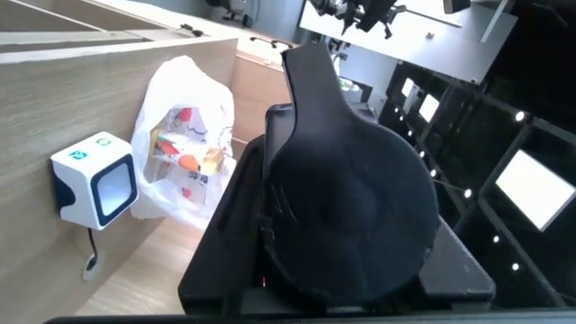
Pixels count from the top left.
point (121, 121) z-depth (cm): 48.1
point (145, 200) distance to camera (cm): 56.3
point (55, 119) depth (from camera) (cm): 37.2
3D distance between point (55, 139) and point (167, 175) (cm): 28.6
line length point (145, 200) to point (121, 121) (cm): 16.3
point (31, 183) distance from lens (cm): 37.5
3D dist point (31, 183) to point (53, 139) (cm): 6.1
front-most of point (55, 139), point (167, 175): point (55, 139)
